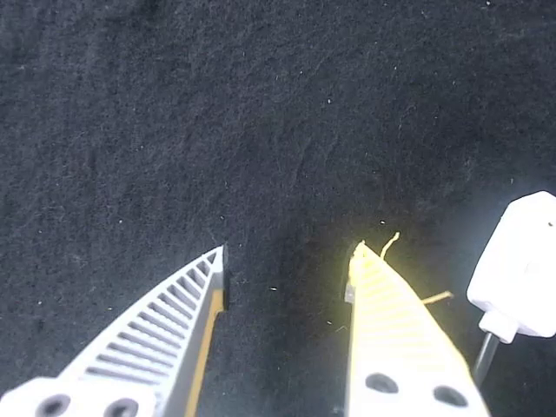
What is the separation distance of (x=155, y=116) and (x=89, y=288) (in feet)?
0.25

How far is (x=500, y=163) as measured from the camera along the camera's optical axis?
16.9cm

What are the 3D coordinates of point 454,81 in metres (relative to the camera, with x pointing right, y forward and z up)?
(0.083, 0.175, 0.054)

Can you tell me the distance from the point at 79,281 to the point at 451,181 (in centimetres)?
15.7

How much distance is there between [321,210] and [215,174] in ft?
0.15

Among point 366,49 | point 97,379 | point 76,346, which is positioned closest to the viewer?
point 97,379

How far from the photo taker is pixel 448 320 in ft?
0.52

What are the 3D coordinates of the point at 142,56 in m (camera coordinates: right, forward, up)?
(-0.054, 0.173, 0.063)

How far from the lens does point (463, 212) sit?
0.17 m

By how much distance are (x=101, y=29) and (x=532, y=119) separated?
193 mm

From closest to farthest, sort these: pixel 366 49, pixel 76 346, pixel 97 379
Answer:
pixel 97 379 → pixel 76 346 → pixel 366 49

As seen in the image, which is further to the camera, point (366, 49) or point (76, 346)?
point (366, 49)

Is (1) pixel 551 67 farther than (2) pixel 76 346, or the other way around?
(1) pixel 551 67

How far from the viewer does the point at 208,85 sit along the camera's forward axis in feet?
0.56

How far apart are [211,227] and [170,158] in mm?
34

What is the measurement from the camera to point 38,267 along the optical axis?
0.515 ft

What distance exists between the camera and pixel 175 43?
0.17 meters

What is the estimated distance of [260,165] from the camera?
0.17 m

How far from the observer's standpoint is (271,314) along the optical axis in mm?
155

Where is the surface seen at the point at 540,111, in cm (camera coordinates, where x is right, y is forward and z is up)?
(12.0, 17.4, 4.0)

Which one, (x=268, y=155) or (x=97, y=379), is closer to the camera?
(x=97, y=379)

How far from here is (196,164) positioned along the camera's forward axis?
6.50 inches

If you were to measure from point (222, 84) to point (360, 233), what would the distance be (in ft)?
0.28
